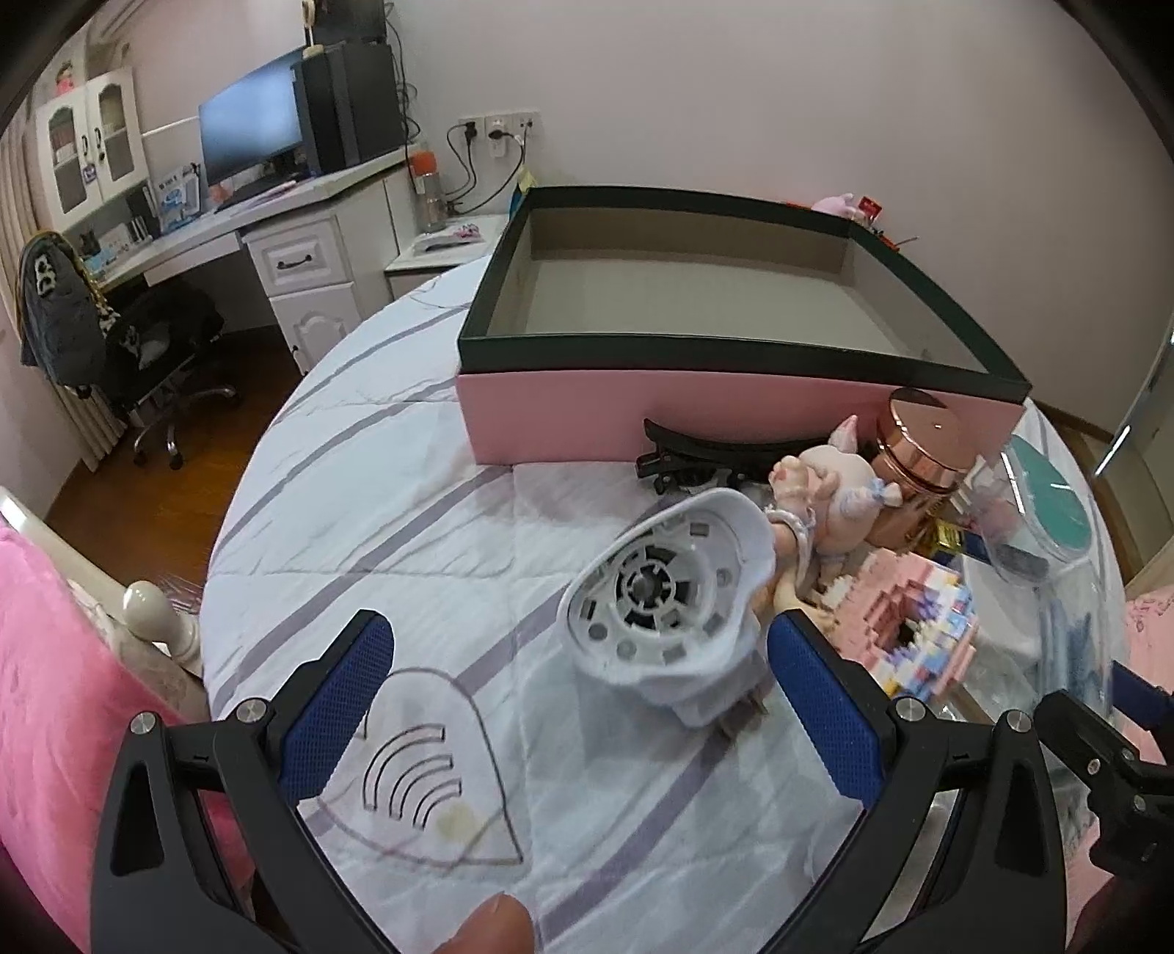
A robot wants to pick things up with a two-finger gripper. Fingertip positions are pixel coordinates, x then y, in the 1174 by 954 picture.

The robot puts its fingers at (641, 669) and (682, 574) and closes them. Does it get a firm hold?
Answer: No

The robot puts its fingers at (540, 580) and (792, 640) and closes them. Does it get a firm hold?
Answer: Yes

